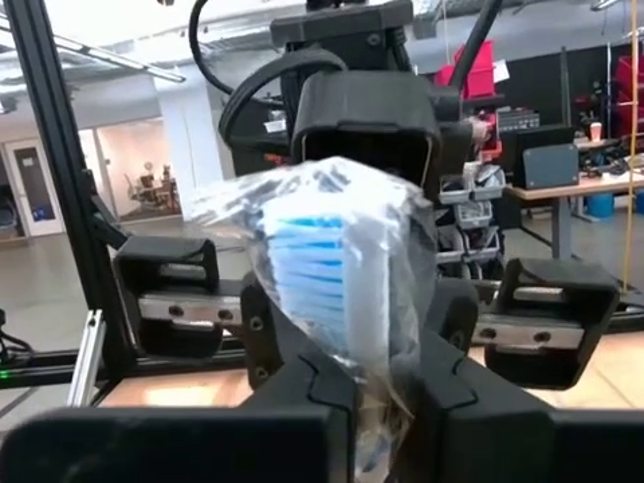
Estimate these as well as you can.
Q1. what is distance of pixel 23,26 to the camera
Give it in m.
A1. 0.517 m

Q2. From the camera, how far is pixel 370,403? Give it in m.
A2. 0.075 m

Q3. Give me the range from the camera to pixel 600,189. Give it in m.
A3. 1.907 m

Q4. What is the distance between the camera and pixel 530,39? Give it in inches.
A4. 176.7 in

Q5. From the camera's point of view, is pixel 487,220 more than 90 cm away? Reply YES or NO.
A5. YES

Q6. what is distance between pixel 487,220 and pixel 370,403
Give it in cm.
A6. 215.9 cm

